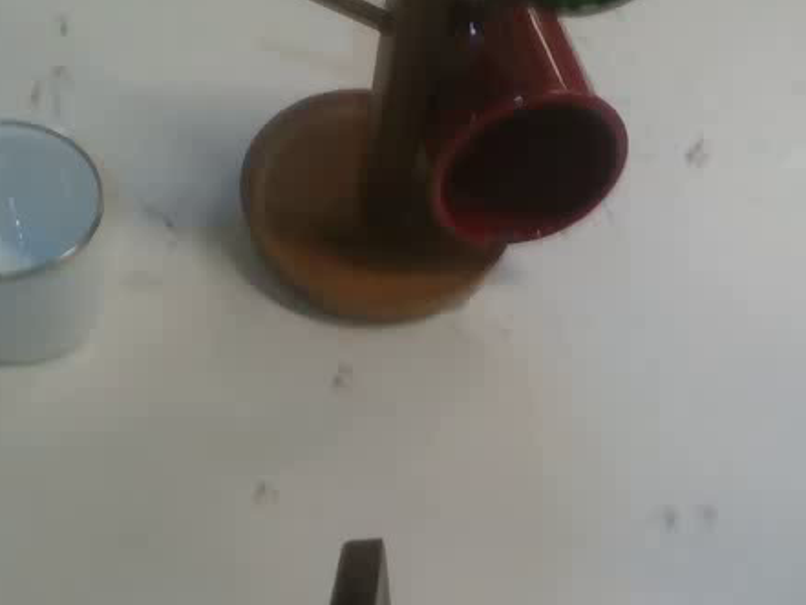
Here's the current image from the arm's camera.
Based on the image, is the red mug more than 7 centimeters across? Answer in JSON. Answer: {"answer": true}
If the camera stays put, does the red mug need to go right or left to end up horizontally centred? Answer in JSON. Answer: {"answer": "left"}
